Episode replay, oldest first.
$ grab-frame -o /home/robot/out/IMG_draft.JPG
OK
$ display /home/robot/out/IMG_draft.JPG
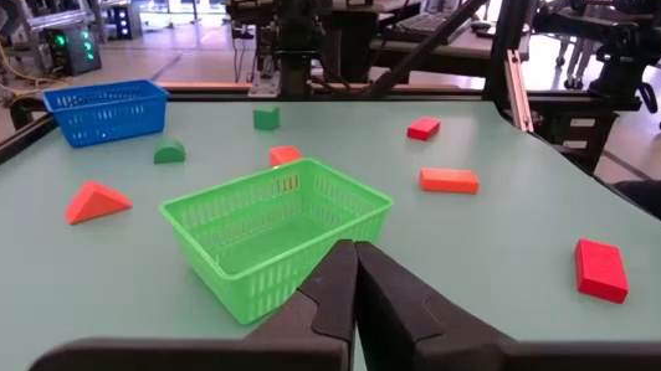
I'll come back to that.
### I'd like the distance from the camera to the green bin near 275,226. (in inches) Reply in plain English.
In camera coordinates, the green bin near 275,226 has a depth of 15 in.

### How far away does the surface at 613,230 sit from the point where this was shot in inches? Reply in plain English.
The surface at 613,230 has a depth from the camera of 15 in.

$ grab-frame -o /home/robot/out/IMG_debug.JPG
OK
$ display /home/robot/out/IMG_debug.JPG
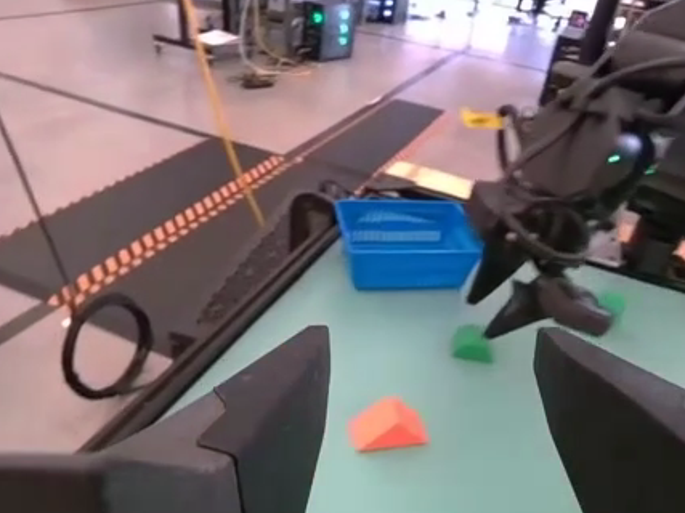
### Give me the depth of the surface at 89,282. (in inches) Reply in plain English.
The estimated depth of the surface at 89,282 from the camera is 73 in.

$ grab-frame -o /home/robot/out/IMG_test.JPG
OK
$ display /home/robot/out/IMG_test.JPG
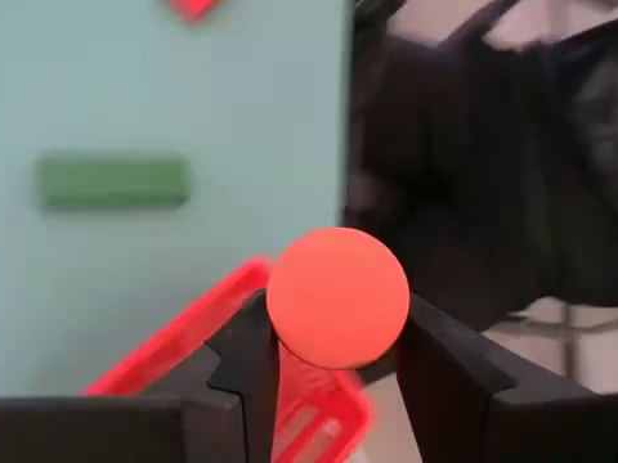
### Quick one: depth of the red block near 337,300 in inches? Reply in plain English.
Looking through the camera, the red block near 337,300 is about 4 in away.

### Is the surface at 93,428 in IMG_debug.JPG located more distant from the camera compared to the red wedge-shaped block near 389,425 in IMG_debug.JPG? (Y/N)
Y

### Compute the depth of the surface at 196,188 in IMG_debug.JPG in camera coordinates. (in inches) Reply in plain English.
Along the camera's viewing axis, the surface at 196,188 in IMG_debug.JPG is 98 in out.

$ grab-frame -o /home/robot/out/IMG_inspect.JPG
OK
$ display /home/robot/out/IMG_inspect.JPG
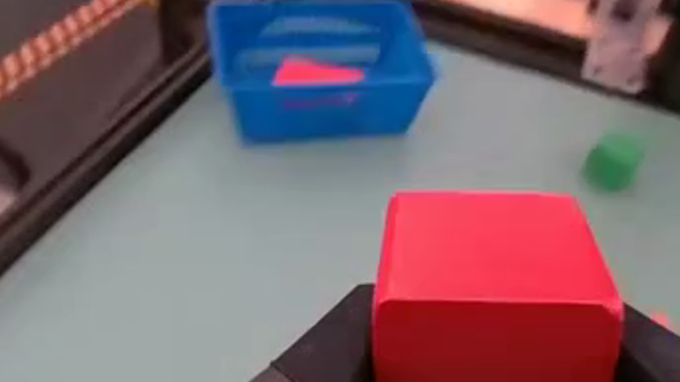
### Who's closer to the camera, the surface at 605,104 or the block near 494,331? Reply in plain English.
Between the surface at 605,104 and the block near 494,331, the lens is nearest to the block near 494,331.

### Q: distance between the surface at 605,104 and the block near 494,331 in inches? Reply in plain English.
Between the surface at 605,104 and the block near 494,331, the distance is 20 in.

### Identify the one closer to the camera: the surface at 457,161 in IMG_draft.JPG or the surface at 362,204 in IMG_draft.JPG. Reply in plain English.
Out of the surface at 457,161 in IMG_draft.JPG and the surface at 362,204 in IMG_draft.JPG, closest to the camera is the surface at 362,204 in IMG_draft.JPG.

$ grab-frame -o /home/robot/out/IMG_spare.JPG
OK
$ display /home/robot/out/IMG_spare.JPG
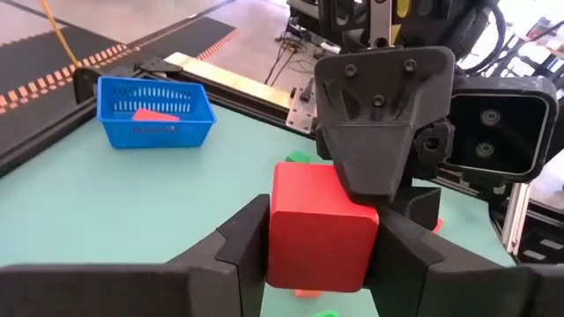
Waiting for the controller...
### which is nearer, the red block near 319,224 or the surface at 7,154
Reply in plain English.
The nearer to the camera, of the red block near 319,224 and the surface at 7,154, is the red block near 319,224.

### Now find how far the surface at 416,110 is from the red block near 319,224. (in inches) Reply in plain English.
Measured point to point, the red block near 319,224 and the surface at 416,110 are 3 in apart.

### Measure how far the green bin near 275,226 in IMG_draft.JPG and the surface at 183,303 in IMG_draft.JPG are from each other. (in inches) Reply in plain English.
As the crow flies, the green bin near 275,226 in IMG_draft.JPG to the surface at 183,303 in IMG_draft.JPG is 5 in.

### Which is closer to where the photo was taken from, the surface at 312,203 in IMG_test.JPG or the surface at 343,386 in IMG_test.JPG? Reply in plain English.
Of the surface at 312,203 in IMG_test.JPG and the surface at 343,386 in IMG_test.JPG, the shallower in depth is the surface at 343,386 in IMG_test.JPG.

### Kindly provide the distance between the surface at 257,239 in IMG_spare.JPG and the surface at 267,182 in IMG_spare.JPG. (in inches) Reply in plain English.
Straight-line distance, the surface at 257,239 in IMG_spare.JPG to the surface at 267,182 in IMG_spare.JPG: 14 in.

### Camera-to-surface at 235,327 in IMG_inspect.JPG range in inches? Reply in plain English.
Seen from the camera, the surface at 235,327 in IMG_inspect.JPG lies at a depth of 14 in.

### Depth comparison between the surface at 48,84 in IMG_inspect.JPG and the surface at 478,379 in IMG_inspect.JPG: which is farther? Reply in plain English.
Out of the surface at 48,84 in IMG_inspect.JPG and the surface at 478,379 in IMG_inspect.JPG, the one further from the camera is the surface at 48,84 in IMG_inspect.JPG.

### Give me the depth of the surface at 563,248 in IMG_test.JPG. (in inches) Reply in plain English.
The surface at 563,248 in IMG_test.JPG has a depth from the camera of 16 in.

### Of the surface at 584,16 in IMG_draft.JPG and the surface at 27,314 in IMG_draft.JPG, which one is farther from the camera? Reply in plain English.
Seen from the camera, of the surface at 27,314 in IMG_draft.JPG and the surface at 584,16 in IMG_draft.JPG the further one is the surface at 584,16 in IMG_draft.JPG.

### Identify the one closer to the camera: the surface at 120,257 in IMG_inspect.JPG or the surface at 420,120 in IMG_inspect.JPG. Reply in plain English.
Between the surface at 120,257 in IMG_inspect.JPG and the surface at 420,120 in IMG_inspect.JPG, the one closer to the camera is the surface at 120,257 in IMG_inspect.JPG.

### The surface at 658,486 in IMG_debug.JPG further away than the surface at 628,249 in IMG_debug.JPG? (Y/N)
N

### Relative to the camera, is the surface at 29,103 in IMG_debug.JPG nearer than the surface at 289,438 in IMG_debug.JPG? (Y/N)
N

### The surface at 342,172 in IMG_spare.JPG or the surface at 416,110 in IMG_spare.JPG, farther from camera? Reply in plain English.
Between the surface at 342,172 in IMG_spare.JPG and the surface at 416,110 in IMG_spare.JPG, the object deeper in the scene is the surface at 416,110 in IMG_spare.JPG.

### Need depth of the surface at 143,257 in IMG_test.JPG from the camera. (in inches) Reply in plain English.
The z-distance from the camera to the surface at 143,257 in IMG_test.JPG is 9 in.

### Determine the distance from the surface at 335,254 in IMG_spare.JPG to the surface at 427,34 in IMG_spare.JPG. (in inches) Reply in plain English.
Straight-line distance, the surface at 335,254 in IMG_spare.JPG to the surface at 427,34 in IMG_spare.JPG: 5 in.

